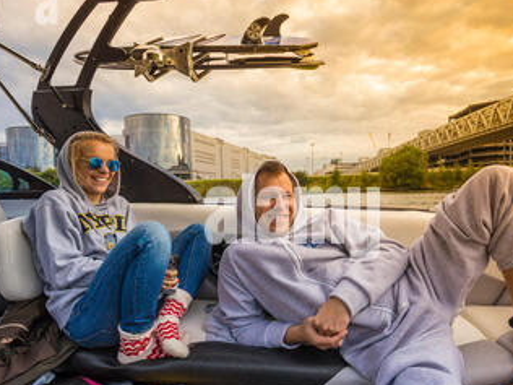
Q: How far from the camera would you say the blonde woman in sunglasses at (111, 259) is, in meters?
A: Somewhere near 1.29m.
